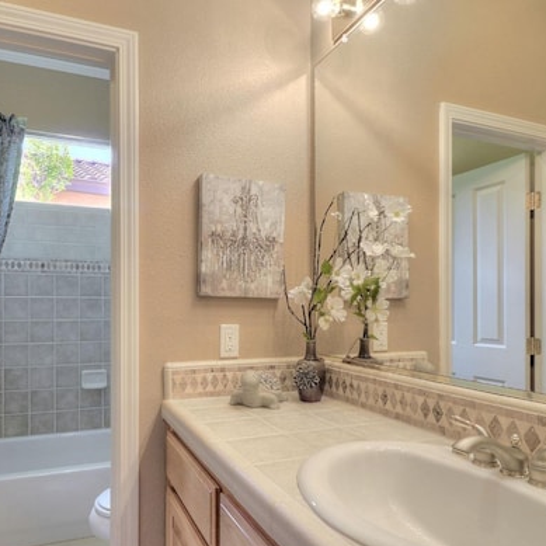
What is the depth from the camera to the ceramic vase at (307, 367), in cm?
133.4
